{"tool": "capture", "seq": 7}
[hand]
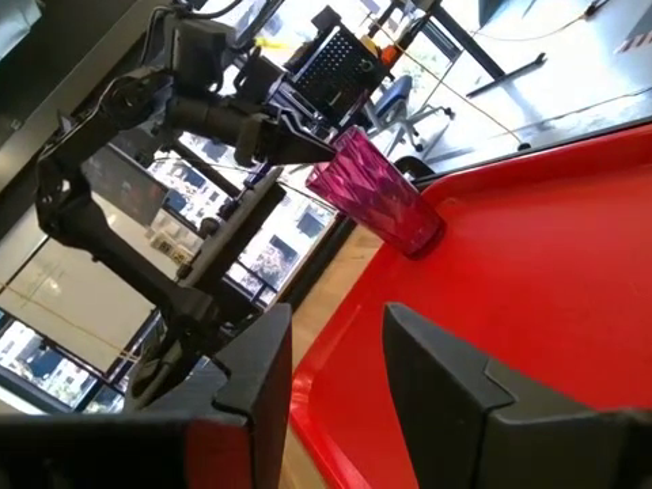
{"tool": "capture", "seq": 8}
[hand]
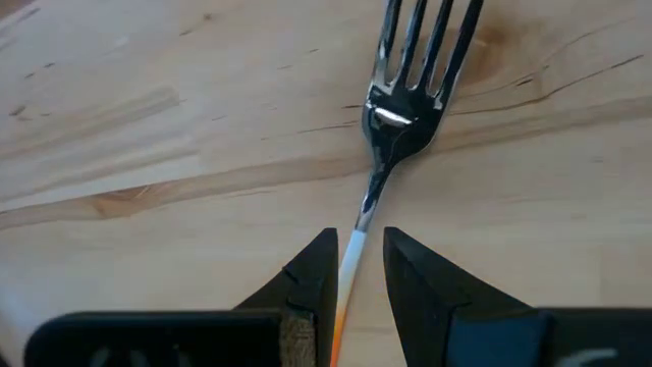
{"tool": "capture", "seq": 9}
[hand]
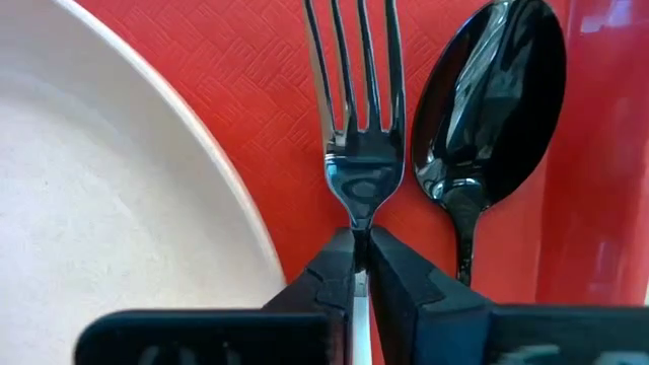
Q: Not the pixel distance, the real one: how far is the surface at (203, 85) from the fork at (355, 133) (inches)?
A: About 2.4 in
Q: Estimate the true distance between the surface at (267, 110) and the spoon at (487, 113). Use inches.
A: About 2.8 in
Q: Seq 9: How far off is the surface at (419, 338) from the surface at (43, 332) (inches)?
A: About 6.4 in
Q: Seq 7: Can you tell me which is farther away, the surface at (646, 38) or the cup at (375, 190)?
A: The surface at (646, 38)
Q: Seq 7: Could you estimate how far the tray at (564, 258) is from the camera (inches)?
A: About 13.7 in
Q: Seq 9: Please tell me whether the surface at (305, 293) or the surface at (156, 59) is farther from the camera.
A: The surface at (156, 59)
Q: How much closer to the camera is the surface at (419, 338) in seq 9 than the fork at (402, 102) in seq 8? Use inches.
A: 1.9 in
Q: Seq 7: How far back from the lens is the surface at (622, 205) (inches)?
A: About 13.2 in
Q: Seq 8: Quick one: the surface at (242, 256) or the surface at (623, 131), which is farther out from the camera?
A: The surface at (242, 256)
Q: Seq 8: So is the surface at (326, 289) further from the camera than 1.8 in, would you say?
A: Yes
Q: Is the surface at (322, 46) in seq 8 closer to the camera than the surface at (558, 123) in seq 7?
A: Yes
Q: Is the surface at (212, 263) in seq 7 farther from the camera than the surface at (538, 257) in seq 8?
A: Yes
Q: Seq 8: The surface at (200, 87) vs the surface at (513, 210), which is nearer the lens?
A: The surface at (513, 210)
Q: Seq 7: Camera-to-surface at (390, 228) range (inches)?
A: About 20.2 in
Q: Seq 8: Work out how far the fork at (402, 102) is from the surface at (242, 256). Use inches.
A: About 4.5 in
